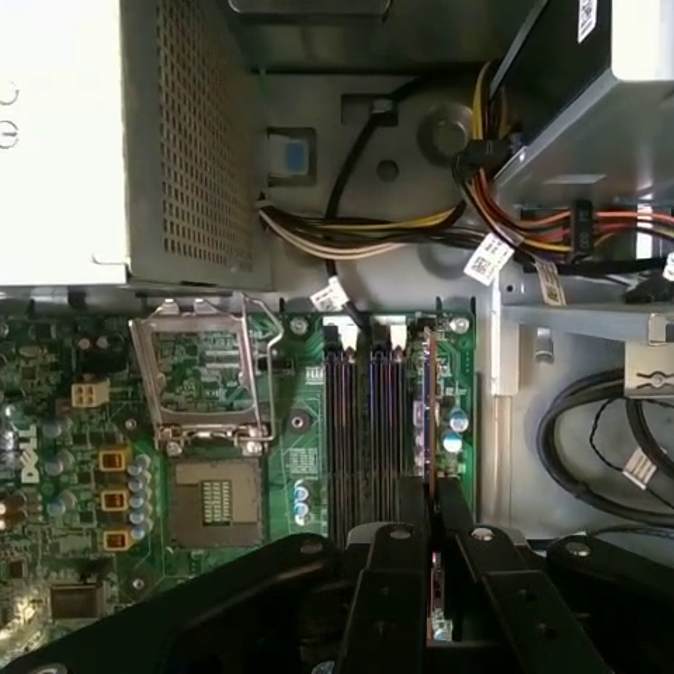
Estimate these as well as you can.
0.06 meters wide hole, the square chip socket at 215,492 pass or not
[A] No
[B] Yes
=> B
